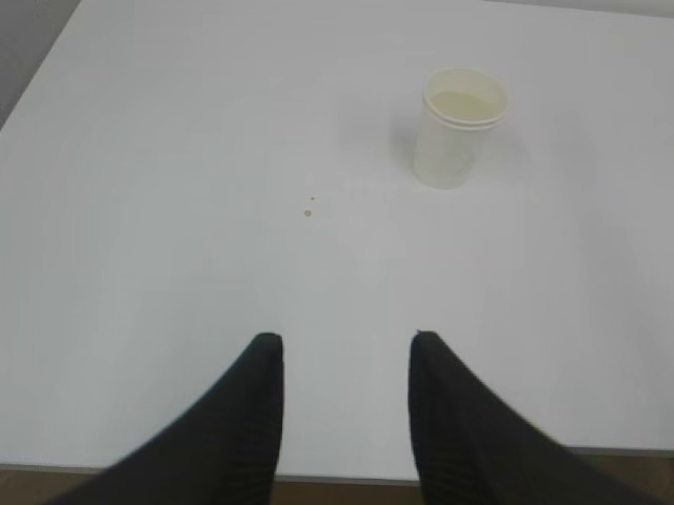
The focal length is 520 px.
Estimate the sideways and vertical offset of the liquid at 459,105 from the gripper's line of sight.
10.4 cm right, then 1.5 cm up.
